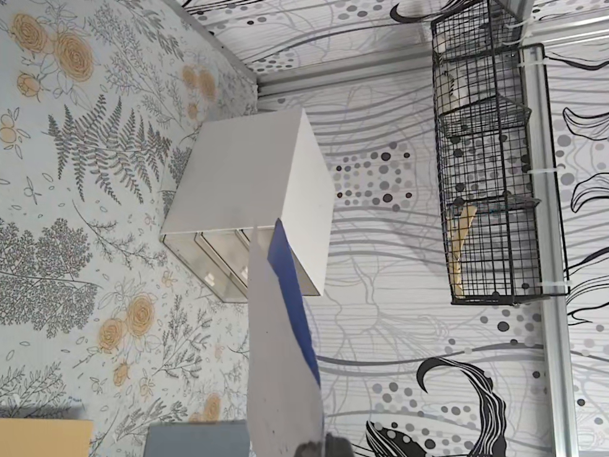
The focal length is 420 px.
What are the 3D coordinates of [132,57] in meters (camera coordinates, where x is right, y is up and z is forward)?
(-0.181, 0.169, 0.444)

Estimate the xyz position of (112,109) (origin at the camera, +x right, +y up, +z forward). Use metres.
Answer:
(-0.188, 0.110, 0.415)

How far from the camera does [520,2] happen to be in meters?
0.523

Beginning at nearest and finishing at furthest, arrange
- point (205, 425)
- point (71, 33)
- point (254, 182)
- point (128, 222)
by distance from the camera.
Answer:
point (71, 33), point (128, 222), point (254, 182), point (205, 425)

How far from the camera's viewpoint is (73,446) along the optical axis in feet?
1.125

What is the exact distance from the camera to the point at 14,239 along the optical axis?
1.049 ft

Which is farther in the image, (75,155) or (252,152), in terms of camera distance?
(252,152)

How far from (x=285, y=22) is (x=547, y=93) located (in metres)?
0.397

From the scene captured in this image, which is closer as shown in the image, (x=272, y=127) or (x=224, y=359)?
(x=272, y=127)

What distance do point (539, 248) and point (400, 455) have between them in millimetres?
369

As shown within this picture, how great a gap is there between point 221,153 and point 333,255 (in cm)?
29.5

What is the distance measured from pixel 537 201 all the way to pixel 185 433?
20.54 inches

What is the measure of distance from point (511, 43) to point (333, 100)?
29.4 cm

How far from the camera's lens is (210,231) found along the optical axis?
0.450m

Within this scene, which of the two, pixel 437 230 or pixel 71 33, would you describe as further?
pixel 437 230

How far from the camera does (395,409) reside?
67.3 centimetres

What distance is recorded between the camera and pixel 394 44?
26.60 inches

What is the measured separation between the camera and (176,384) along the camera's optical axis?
48.6 centimetres

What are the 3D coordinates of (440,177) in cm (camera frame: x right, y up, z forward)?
(19.1, 6.6, 57.3)

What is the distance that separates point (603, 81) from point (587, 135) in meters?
0.079

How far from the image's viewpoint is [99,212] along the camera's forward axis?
0.394 m

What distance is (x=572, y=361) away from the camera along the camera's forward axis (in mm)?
588

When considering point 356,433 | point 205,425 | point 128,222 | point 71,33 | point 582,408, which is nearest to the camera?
point 71,33
